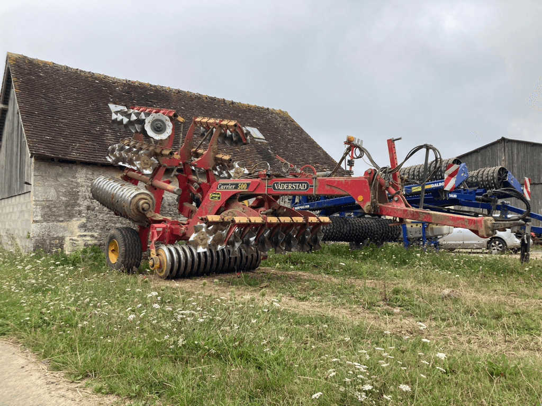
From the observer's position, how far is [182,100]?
17266mm

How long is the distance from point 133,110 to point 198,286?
156 inches

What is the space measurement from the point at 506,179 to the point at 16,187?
13684mm

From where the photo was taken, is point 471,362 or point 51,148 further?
point 51,148

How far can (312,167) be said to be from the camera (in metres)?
8.31

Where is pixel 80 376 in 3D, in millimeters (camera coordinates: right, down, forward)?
(-1466, 1332, 3377)

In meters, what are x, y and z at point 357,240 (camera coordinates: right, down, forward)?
(2.43, 1.05, 12.34)

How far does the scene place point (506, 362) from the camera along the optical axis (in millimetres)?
3229

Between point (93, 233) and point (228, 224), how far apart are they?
665 centimetres

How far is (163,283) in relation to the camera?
7527mm

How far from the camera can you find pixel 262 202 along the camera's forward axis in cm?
838

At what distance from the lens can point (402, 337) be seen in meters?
4.15

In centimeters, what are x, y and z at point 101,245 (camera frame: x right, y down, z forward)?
(-479, 119, 1245)

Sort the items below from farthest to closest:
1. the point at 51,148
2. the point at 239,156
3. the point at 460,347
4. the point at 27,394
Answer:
1. the point at 239,156
2. the point at 51,148
3. the point at 460,347
4. the point at 27,394

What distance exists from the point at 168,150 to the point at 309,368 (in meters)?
6.68

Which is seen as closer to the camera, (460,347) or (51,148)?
(460,347)

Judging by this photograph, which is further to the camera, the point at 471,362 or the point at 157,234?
the point at 157,234

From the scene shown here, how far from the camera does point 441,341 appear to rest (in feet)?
13.0

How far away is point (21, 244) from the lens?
12.4m

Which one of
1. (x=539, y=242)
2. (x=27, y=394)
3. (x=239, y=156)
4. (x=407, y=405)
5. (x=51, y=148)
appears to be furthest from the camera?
(x=539, y=242)

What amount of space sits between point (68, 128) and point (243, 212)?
7886 mm

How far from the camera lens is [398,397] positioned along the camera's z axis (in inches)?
106

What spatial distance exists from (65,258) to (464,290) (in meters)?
8.61
